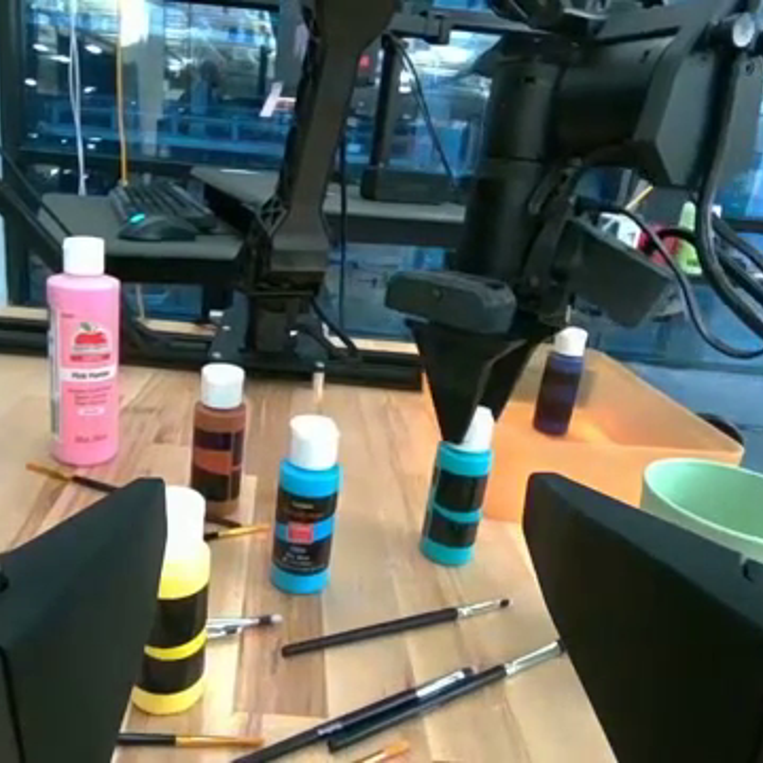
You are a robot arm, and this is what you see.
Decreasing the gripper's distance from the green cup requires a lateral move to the right.
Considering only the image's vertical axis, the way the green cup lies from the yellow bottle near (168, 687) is up.
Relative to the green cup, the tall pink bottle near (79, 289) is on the left in the image.
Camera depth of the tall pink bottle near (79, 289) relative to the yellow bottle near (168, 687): farther.
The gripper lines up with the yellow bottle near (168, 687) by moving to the left.
